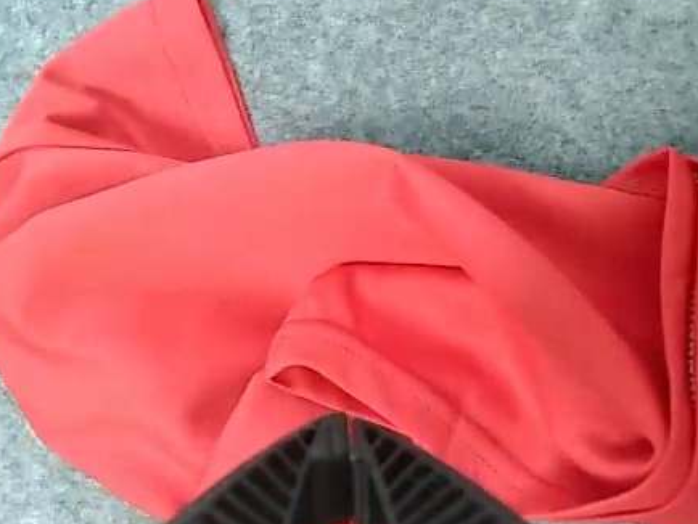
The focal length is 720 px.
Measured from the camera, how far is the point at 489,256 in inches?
7.53

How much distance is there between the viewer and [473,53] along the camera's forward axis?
0.25 meters

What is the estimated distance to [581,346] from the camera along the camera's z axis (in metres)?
0.18

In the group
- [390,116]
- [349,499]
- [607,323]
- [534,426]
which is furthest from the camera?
[390,116]

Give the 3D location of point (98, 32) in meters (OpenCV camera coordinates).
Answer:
(-0.085, -0.078, 0.262)

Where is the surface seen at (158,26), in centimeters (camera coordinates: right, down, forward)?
(-6.5, -8.0, 25.9)

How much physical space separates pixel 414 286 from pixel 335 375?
0.04m

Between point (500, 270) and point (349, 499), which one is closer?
point (349, 499)

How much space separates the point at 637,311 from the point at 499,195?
0.177 feet

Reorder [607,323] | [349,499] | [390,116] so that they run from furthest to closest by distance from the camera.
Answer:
[390,116], [607,323], [349,499]

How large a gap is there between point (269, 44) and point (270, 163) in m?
0.07

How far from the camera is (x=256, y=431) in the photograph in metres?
0.21

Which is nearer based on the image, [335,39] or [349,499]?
[349,499]

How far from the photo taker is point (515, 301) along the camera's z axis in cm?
19.0

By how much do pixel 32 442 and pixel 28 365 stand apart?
6.7 cm

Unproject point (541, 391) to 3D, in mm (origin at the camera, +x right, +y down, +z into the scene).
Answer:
(56, 38, 208)

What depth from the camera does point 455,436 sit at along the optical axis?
20.9cm

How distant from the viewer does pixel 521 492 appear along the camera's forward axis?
21.0 centimetres

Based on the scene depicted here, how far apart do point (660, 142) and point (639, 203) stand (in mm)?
39

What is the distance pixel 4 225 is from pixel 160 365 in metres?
0.07

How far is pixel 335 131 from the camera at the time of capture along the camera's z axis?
256mm

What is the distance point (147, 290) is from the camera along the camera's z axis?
231 millimetres

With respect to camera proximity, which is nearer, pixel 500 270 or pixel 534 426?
pixel 500 270
